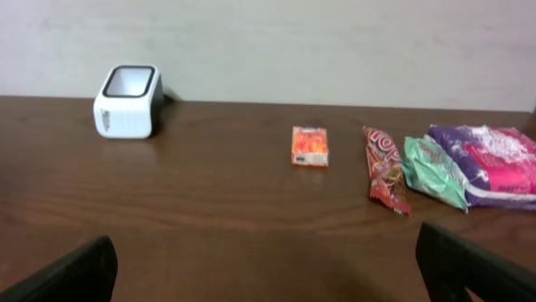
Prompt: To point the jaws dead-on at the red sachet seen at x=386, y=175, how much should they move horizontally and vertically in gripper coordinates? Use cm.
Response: Right: 16.0 cm, down: 11.7 cm.

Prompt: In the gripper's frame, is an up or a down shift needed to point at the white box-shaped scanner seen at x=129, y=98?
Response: Down.

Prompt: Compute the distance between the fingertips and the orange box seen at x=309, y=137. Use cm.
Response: 35.9 cm.

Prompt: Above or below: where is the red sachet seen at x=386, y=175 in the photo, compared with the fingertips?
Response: Above.

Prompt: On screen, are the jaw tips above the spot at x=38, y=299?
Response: Yes.

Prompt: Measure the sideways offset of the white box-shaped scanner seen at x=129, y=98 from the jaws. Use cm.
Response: Left: 20.0 cm.

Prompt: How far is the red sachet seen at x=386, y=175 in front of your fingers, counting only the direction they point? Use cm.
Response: 25.5 cm.

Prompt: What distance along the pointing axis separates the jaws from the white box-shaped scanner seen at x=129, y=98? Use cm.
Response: 37.1 cm.

